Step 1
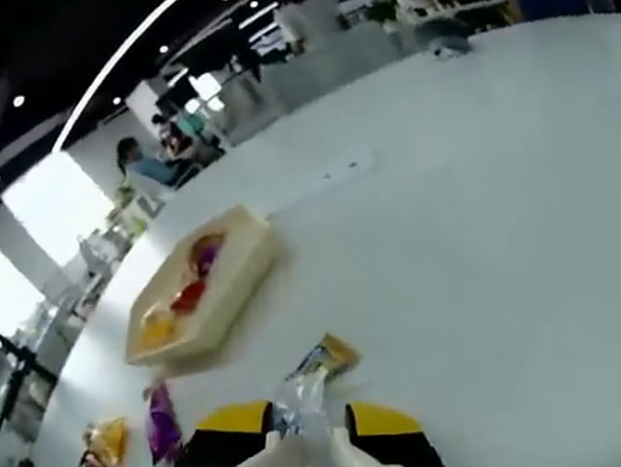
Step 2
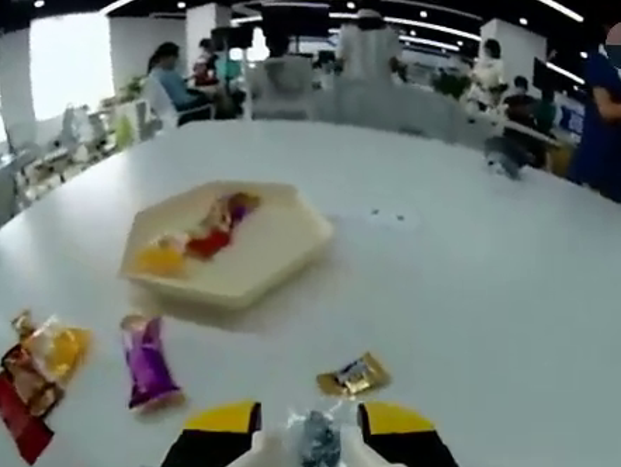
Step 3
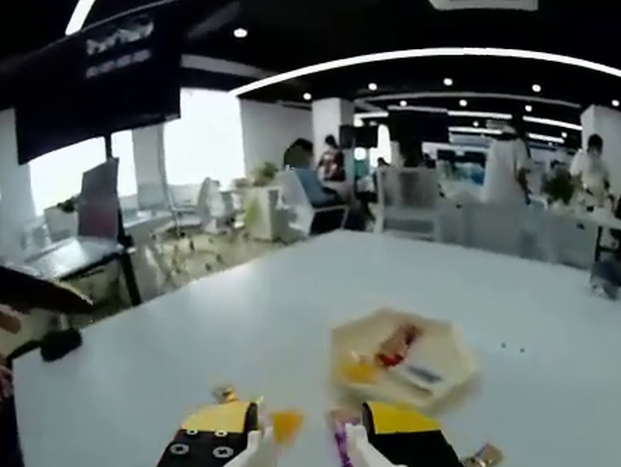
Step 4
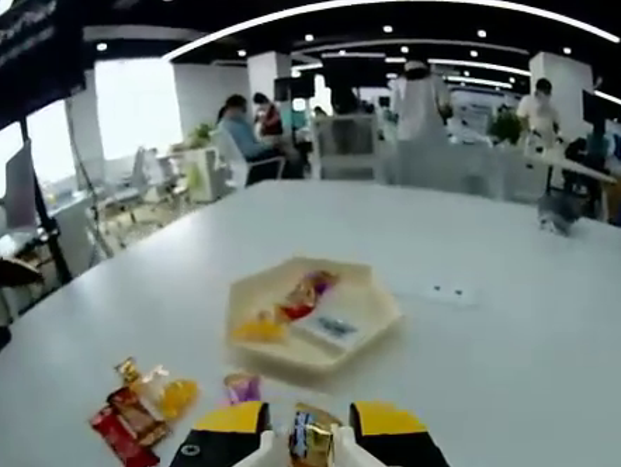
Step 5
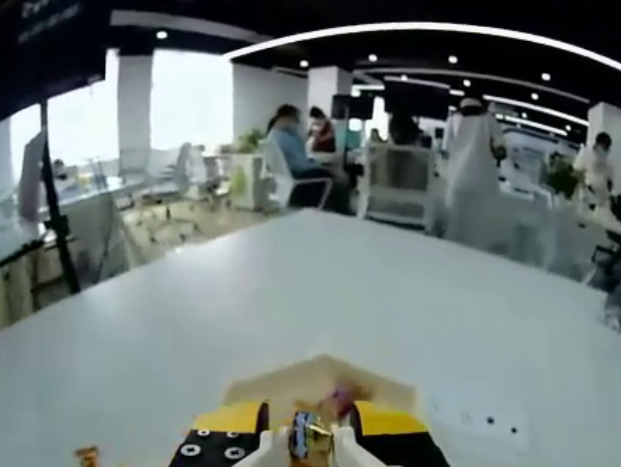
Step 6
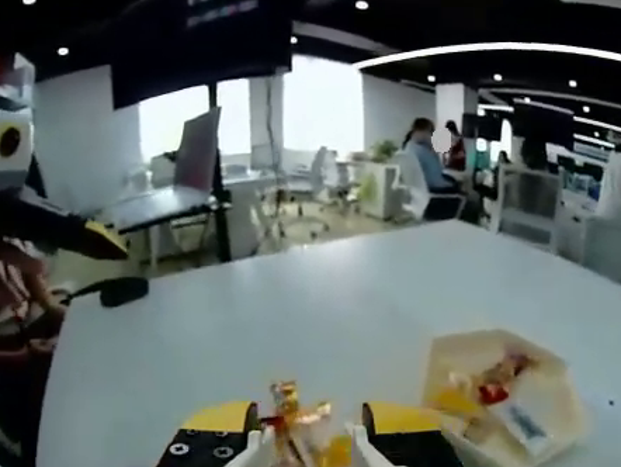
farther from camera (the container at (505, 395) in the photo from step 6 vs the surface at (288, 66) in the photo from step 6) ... The surface at (288, 66) in the photo from step 6
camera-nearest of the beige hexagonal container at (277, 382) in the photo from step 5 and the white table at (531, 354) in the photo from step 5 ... The beige hexagonal container
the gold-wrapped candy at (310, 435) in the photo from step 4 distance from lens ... 4 inches
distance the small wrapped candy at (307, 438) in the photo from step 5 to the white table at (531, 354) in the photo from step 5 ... 17 inches
